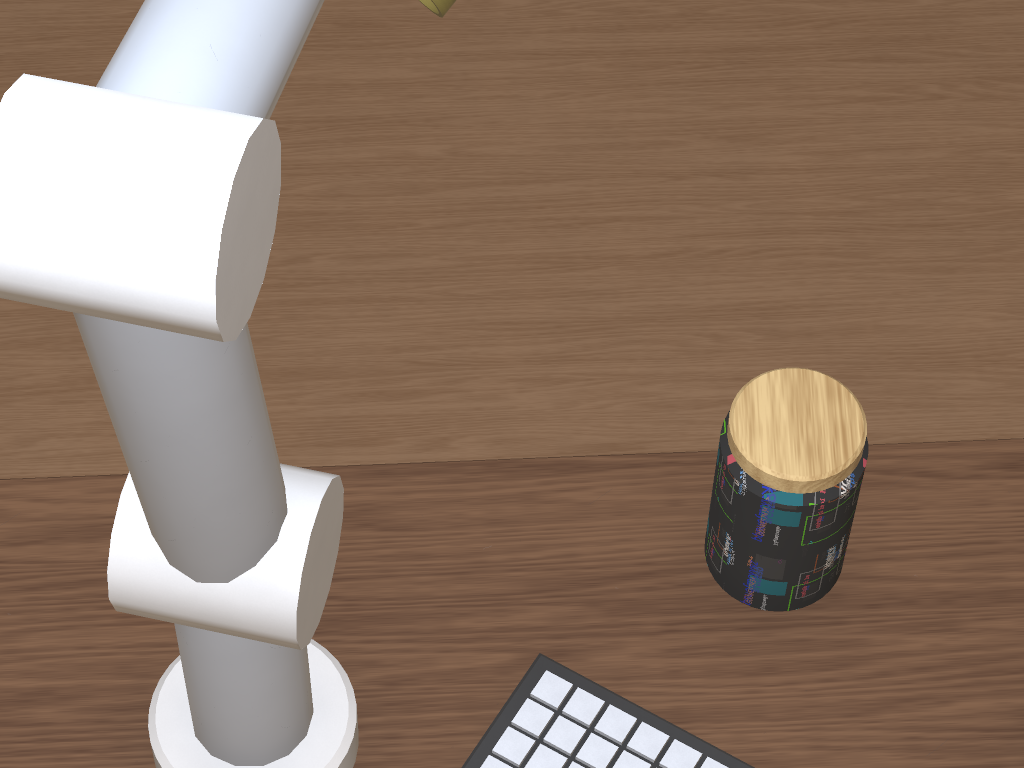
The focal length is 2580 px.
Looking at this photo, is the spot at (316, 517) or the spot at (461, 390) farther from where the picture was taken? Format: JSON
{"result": "spot at (461, 390)"}

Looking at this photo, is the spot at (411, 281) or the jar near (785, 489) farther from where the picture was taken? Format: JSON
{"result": "spot at (411, 281)"}

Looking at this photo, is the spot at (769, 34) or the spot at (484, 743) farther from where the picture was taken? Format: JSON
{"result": "spot at (769, 34)"}

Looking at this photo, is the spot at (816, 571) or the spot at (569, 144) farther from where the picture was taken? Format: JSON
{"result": "spot at (569, 144)"}

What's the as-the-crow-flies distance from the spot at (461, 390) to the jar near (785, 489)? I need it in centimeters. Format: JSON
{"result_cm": 120}

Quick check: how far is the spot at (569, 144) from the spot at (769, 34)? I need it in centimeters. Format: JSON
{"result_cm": 26}

